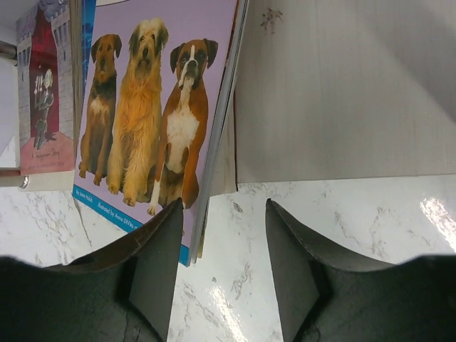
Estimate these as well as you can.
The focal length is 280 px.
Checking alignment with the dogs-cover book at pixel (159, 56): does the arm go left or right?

left

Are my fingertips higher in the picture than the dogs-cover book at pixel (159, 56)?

no

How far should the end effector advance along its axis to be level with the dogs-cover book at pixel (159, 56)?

92 millimeters

